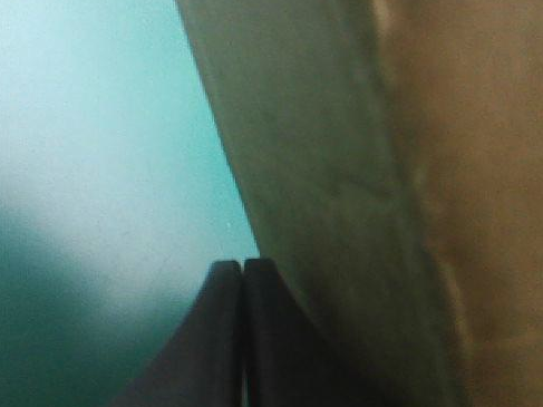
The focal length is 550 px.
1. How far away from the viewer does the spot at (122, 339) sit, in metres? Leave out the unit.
0.357
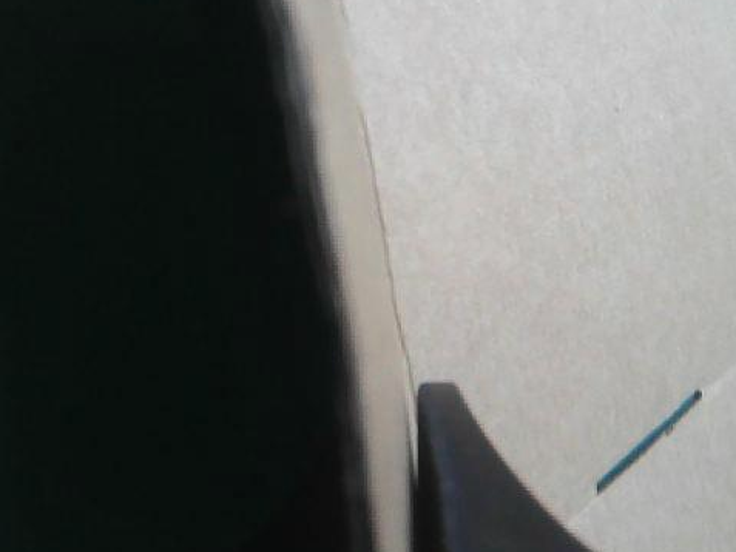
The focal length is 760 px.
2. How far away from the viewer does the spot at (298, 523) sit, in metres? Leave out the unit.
0.080
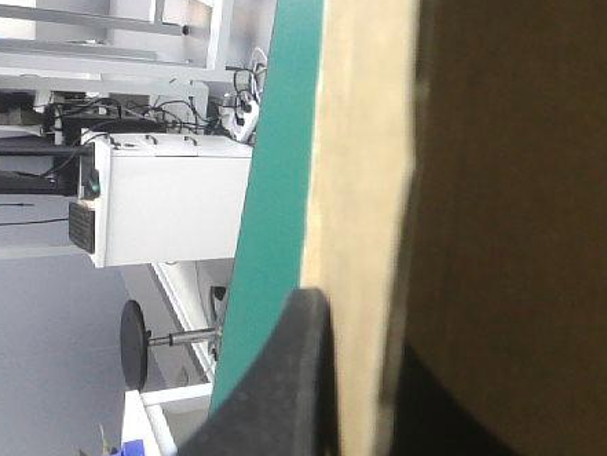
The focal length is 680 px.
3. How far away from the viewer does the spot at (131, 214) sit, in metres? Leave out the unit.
2.454
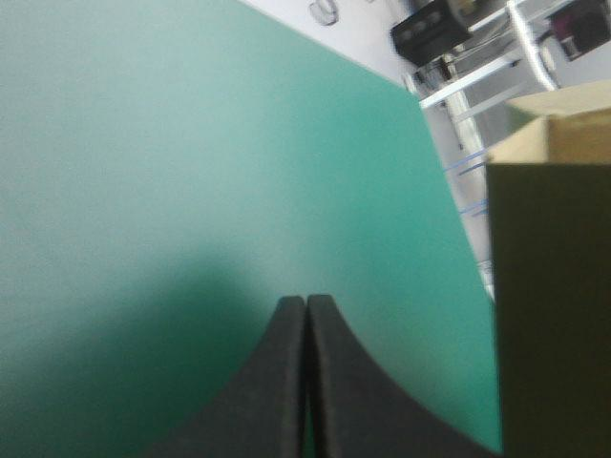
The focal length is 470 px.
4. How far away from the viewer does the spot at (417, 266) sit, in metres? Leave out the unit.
0.613
